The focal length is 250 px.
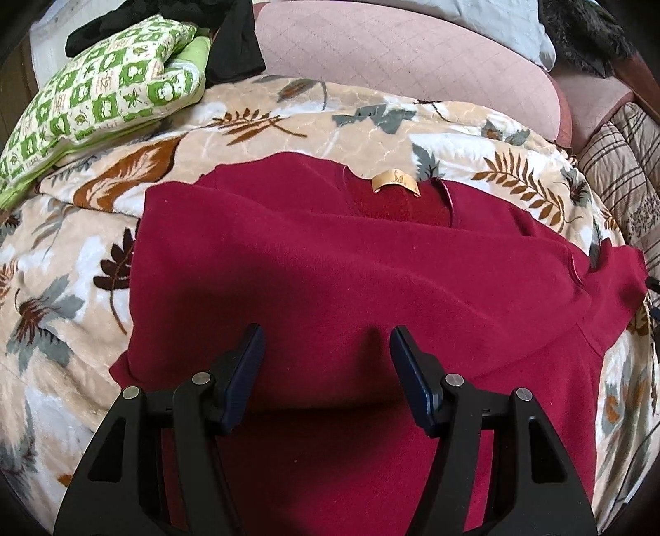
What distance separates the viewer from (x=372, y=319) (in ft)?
0.399

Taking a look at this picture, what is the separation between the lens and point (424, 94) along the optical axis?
290 mm

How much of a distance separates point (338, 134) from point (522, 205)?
0.224 meters

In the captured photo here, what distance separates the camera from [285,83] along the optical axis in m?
0.279

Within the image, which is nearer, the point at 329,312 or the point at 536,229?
the point at 329,312

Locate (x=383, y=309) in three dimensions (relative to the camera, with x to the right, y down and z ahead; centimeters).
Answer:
(2.8, 2.0, 12.4)

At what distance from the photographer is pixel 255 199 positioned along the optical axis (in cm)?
16.4

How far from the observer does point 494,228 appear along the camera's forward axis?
18.4 centimetres

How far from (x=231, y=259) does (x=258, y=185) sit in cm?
7.2

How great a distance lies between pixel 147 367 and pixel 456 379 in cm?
13.9

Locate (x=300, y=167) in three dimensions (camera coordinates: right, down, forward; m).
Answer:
(-0.020, -0.078, 0.182)

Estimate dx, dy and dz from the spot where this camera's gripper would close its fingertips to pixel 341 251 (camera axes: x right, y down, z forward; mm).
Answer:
(8, -45, 7)

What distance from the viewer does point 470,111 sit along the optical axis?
0.924 feet

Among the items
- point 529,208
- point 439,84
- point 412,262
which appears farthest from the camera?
point 439,84

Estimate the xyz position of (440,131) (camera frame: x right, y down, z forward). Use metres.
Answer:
(0.129, -0.158, 0.237)

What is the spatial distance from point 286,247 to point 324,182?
75 mm

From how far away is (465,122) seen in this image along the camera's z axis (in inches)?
11.27

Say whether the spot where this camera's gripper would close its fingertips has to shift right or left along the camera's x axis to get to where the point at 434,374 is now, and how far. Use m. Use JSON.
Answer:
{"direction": "right", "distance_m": 0.038}

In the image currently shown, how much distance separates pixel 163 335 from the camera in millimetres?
107

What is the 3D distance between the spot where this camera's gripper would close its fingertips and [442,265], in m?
0.083

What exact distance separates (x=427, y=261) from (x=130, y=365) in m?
0.182

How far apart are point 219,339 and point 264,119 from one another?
23.0 cm

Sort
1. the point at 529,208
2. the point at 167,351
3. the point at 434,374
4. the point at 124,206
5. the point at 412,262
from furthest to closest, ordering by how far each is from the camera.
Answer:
1. the point at 529,208
2. the point at 124,206
3. the point at 412,262
4. the point at 167,351
5. the point at 434,374

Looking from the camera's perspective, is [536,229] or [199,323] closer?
[199,323]

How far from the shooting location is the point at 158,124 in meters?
0.264

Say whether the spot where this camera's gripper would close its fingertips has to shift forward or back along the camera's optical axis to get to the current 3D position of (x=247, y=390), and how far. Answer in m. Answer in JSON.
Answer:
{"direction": "back", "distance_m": 0.046}
